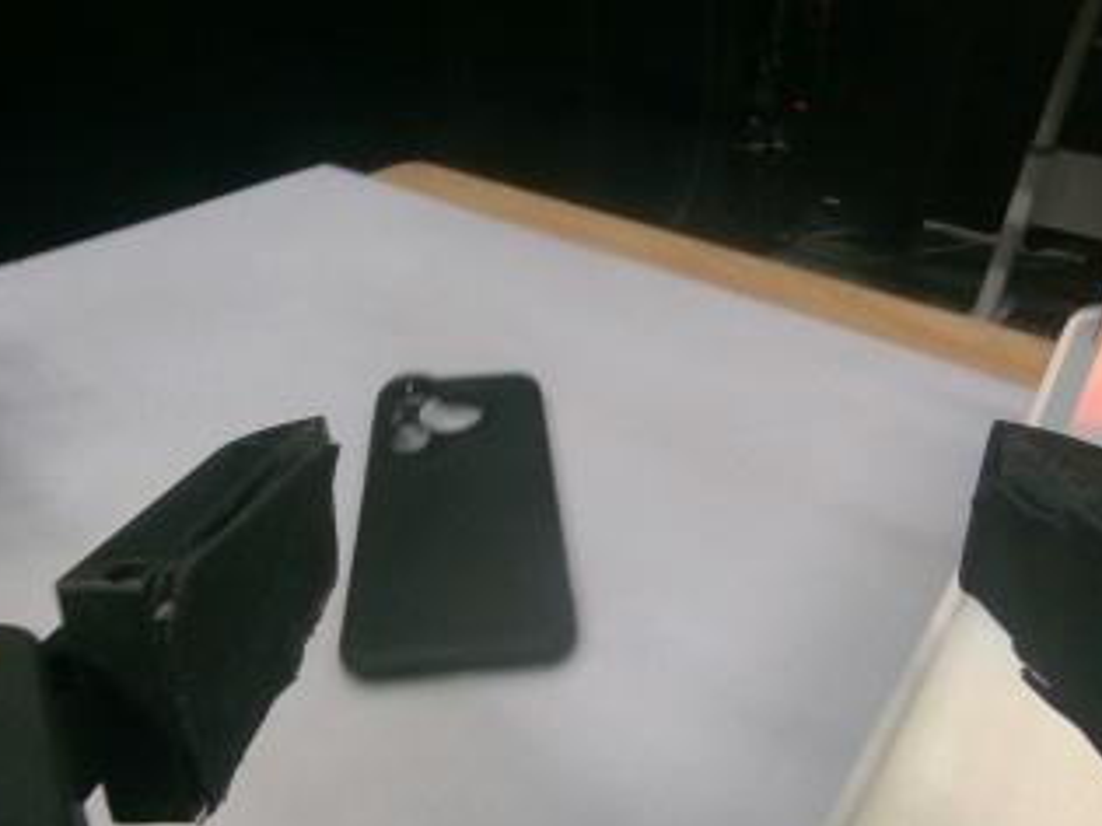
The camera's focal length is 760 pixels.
The span of the black case located at (460, 516) from edge to edge is 3.0 inches.
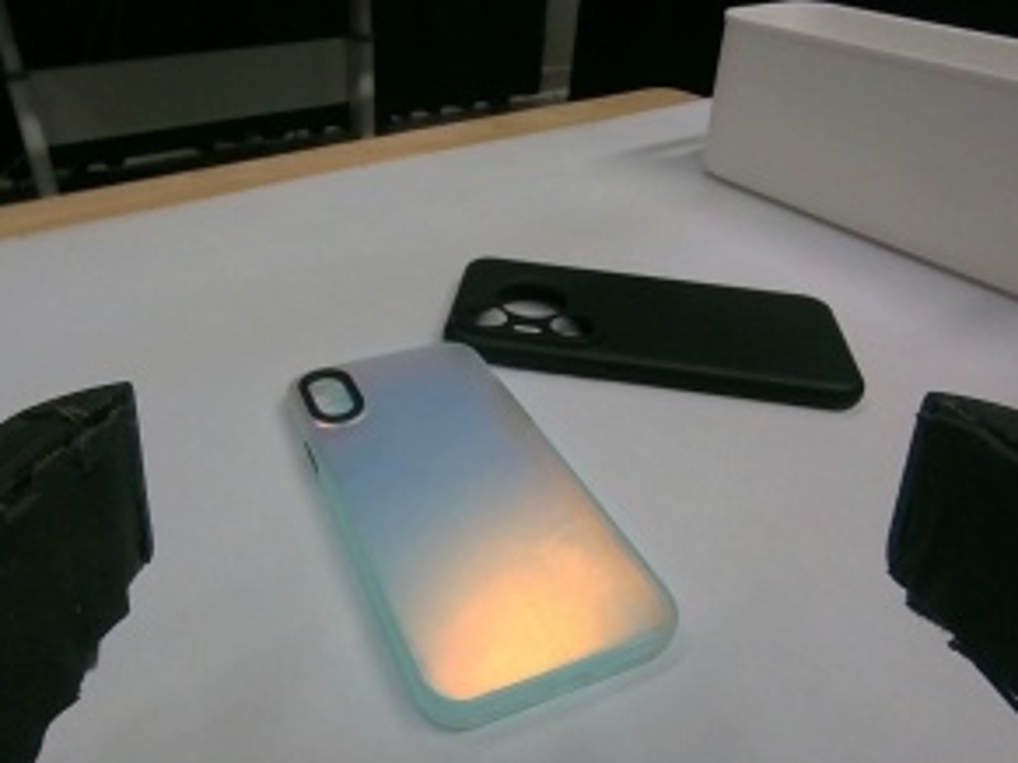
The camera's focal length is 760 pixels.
The span of the iridescent phone case located at (477, 530) from edge to edge is 3.1 inches.
